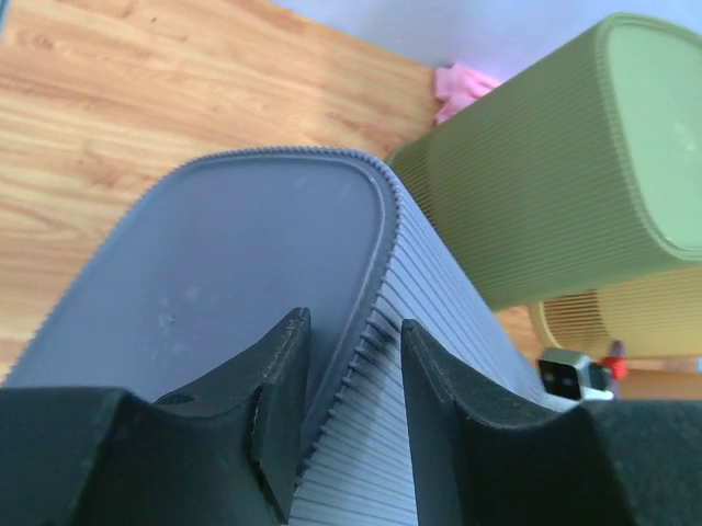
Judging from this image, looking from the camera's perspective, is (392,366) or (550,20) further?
(550,20)

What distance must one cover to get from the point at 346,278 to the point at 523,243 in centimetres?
26.5

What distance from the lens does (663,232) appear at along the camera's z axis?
294 millimetres

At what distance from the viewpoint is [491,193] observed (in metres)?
0.39

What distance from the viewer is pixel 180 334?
174mm

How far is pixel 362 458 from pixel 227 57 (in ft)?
1.63

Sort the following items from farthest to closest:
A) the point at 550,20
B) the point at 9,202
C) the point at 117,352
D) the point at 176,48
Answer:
the point at 550,20 → the point at 176,48 → the point at 9,202 → the point at 117,352

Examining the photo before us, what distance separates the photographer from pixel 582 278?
36.6cm

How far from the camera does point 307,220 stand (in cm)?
17.8

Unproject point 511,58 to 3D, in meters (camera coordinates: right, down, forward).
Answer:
(0.223, -0.301, 0.614)

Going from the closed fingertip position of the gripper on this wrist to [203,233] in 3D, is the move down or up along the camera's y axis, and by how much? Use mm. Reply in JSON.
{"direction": "up", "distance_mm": 34}

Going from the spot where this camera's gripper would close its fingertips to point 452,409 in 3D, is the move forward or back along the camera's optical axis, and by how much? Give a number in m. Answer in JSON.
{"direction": "back", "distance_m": 0.080}

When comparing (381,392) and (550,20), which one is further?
(550,20)

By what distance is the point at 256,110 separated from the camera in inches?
19.93

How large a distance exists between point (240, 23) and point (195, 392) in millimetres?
556

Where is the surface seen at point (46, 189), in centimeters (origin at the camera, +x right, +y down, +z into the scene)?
(-29.3, -7.4, 39.9)

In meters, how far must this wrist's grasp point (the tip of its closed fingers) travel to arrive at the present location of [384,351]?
0.01

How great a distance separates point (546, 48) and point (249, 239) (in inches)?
23.16

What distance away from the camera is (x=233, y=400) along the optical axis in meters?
0.07

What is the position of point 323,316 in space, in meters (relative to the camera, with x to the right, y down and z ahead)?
(-0.012, 0.017, 0.152)

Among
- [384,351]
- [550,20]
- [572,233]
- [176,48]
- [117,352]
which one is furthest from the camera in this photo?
[550,20]

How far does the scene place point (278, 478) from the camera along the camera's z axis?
0.08 metres

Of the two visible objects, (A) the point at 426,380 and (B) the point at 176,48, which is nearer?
(A) the point at 426,380

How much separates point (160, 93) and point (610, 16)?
0.43 metres

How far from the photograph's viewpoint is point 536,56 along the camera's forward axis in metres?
0.61

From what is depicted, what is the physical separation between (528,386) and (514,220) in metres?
0.14

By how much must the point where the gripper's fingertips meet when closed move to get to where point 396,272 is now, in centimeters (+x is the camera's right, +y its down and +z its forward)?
(1.5, -1.7, 0.6)
